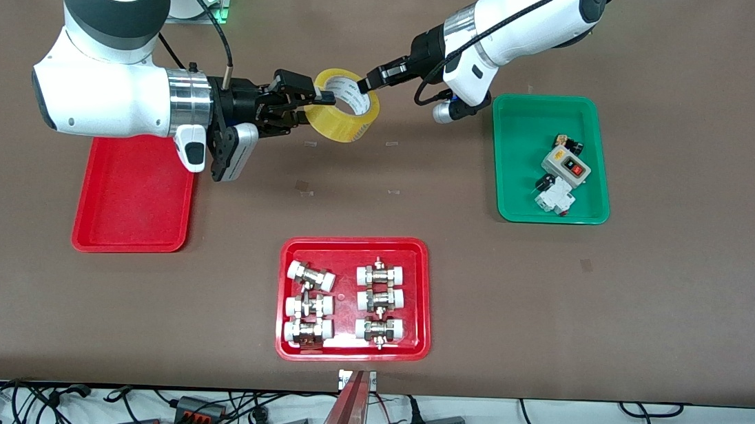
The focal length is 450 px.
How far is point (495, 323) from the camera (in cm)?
100.7
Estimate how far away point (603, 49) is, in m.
1.235
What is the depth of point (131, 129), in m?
0.528
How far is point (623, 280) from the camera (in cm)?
103.7
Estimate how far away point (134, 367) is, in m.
0.974
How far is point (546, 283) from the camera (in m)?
1.031
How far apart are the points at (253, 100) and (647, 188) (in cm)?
99.4
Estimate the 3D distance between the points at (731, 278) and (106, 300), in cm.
143.6
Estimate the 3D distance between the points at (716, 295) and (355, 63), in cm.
103.3
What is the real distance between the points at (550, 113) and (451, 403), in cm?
74.5
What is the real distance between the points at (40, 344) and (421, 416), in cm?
84.5
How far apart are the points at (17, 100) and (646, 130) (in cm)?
165.1
